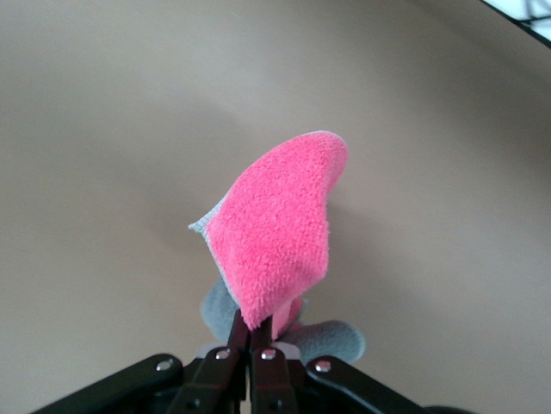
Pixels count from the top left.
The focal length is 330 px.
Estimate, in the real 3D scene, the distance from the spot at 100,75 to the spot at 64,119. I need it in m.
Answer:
Taking depth into account, the spot at 100,75 and the spot at 64,119 are 0.079 m apart.
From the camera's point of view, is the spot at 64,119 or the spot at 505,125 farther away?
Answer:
Comparing the spot at 505,125 with the spot at 64,119, the object at greater depth is the spot at 64,119.
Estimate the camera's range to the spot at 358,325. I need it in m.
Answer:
From the lens, the spot at 358,325 is about 0.424 m away.
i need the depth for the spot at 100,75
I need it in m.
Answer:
The z-distance from the camera to the spot at 100,75 is 0.436 m.
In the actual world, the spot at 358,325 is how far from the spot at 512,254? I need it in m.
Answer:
The spot at 512,254 lies at a distance from the spot at 358,325 of about 0.203 m.
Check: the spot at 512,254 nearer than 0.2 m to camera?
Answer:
No.
